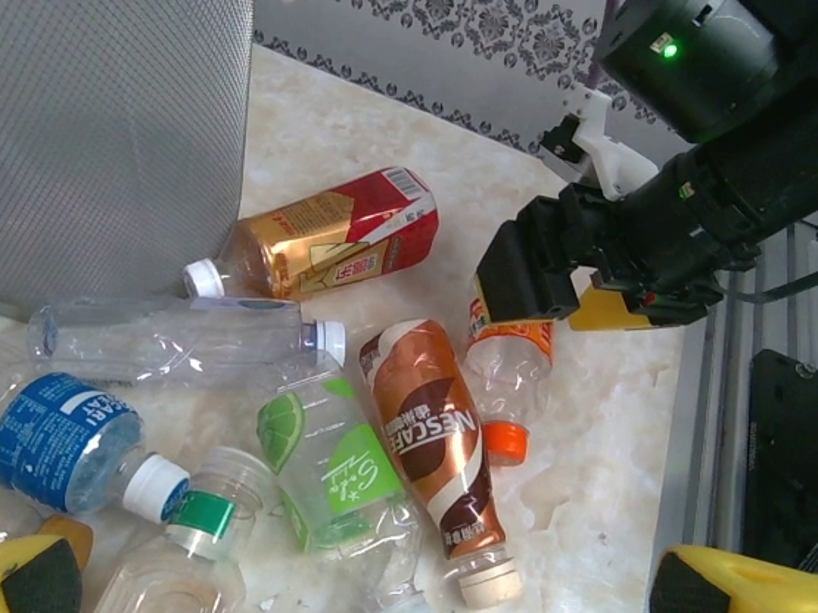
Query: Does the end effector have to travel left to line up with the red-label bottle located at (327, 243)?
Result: yep
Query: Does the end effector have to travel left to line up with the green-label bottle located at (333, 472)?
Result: yep
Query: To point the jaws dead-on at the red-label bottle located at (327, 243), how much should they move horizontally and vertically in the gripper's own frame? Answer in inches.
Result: left: 1 inch / down: 1 inch
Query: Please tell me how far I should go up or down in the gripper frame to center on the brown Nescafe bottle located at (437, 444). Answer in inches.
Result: down: 4 inches
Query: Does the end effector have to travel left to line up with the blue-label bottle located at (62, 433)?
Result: yep
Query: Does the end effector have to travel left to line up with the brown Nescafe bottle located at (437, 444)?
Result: nope
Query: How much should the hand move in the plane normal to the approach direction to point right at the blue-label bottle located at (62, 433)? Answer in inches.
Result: left: 6 inches / down: 3 inches
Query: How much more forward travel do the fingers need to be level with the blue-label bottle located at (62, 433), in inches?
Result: 6 inches
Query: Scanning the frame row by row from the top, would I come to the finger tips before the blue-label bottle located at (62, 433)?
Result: nope
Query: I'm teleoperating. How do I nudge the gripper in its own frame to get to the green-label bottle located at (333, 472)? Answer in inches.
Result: left: 1 inch / down: 4 inches / forward: 7 inches
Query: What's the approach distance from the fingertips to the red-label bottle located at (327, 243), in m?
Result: 0.31 meters
